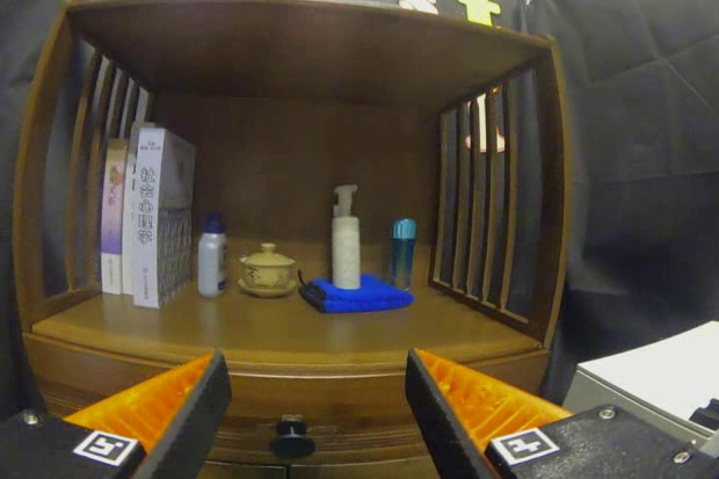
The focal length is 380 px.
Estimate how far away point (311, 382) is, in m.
0.287
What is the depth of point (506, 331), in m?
0.381
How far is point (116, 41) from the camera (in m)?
0.388
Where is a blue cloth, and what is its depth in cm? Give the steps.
Position in the image: (370, 298)
Endpoints: (305, 298), (398, 289)
Size in the image = sqrt((398 - 305)^2 + (298 - 289)^2) = 93 px
Real size: about 13.2 cm
Depth = focal length * real size / size in the image = 380 * 13.2 / 93 = 53.9 cm
